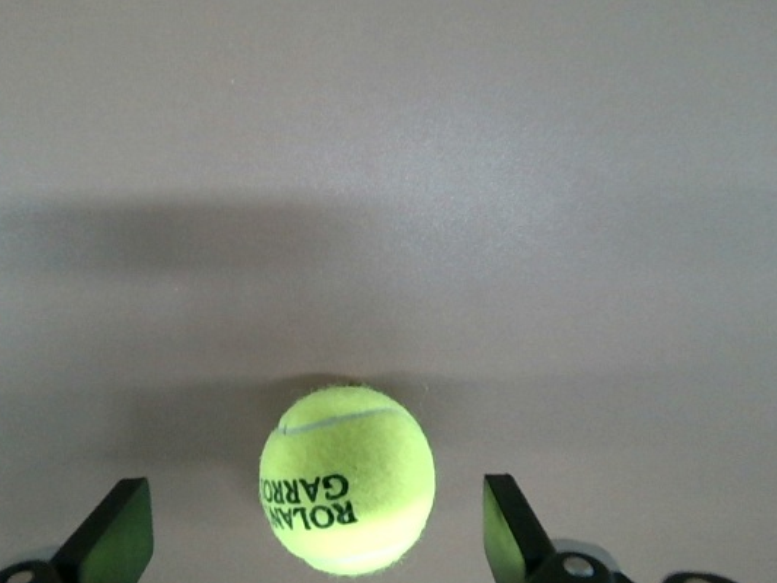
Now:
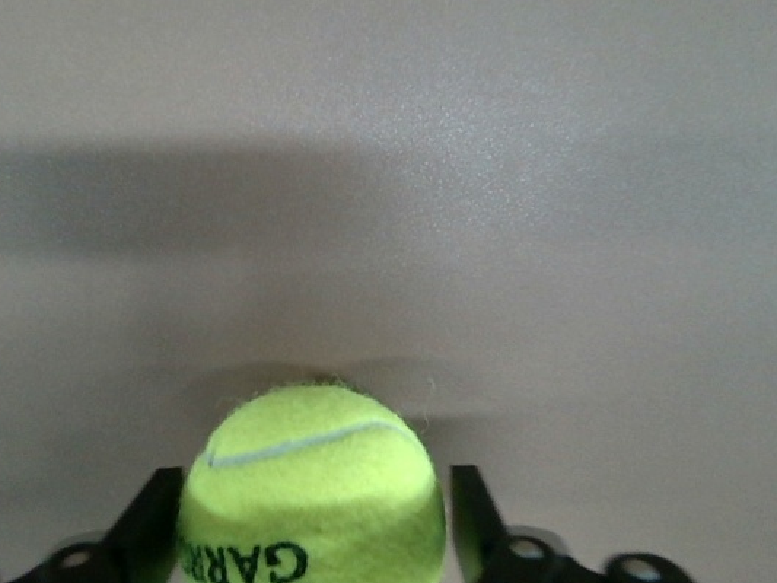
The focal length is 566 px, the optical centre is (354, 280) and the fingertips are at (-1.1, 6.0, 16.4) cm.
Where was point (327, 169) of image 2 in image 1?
[332, 217]
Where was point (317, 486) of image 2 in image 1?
[354, 442]
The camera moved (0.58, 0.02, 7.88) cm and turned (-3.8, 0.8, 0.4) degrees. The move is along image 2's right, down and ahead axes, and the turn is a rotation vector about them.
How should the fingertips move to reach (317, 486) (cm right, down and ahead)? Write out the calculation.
Same point in image 1: (354, 442)
Lens distortion: small
Without the rotation = (354, 442) rotated by (3.8, -0.8, -0.4) degrees = (347, 402)
Shift in y = 402 - 486 = -84 px
Pixels from centre = 402 - 280 = 122 px
Depth = (focal length * move down - pixels from centre * move ahead) / shift = (566 * 0.02 - 122 * 7.88) / (-84) = (11.32 - 961.36) / (-84) = -950.04 / (-84) = 11.3 cm
Right of the camera = (x - centre x) * depth / focal length = (317 - 354) * 11.3 / 566 = -0.7 cm
Down from the camera = (y - centre y) * depth / focal length = (486 - 280) * 11.3 / 566 = 4.1 cm
Offset = (right, down, depth) - fingertips = (-0.7, 4.1, 11.3) - (-1.1, 6.0, 16.4) = (0.4, -1.9, -5.1) cm
Would the fingertips close on that exact spot? no
